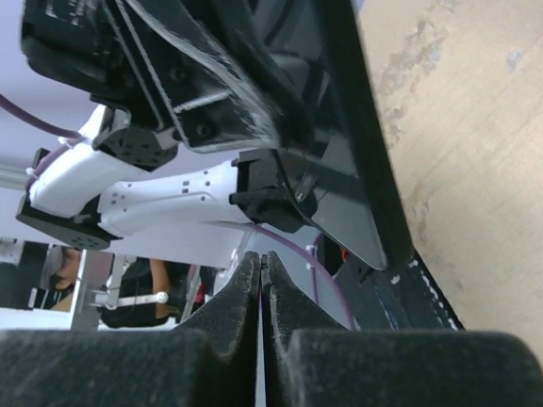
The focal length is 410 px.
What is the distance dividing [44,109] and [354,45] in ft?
2.278

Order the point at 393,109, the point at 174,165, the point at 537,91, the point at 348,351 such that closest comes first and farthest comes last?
1. the point at 348,351
2. the point at 537,91
3. the point at 393,109
4. the point at 174,165

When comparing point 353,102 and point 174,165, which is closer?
point 353,102

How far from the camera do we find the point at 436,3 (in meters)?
0.440

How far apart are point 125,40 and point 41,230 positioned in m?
0.375

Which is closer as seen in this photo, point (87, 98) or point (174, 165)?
point (87, 98)

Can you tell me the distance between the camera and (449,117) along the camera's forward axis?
39.0 cm

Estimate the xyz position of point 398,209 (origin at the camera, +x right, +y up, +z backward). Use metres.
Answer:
(0.039, -0.002, -0.128)

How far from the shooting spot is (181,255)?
3.444 ft

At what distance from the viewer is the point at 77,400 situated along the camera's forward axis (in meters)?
0.031

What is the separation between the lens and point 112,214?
1.650ft

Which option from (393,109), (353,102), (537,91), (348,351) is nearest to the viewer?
(348,351)

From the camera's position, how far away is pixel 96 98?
296mm

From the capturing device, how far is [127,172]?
1.265 ft

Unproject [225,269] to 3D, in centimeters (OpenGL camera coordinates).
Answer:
(-12.4, -18.0, -110.1)

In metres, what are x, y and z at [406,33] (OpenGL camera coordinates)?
(0.158, 0.199, -0.485)

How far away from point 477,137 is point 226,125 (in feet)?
0.822

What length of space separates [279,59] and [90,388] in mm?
124

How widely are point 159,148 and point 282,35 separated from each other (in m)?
0.232

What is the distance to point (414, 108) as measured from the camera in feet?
1.457

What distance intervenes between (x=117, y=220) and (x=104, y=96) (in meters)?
0.245

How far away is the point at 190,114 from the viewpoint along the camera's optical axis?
0.203m

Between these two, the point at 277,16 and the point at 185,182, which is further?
the point at 185,182
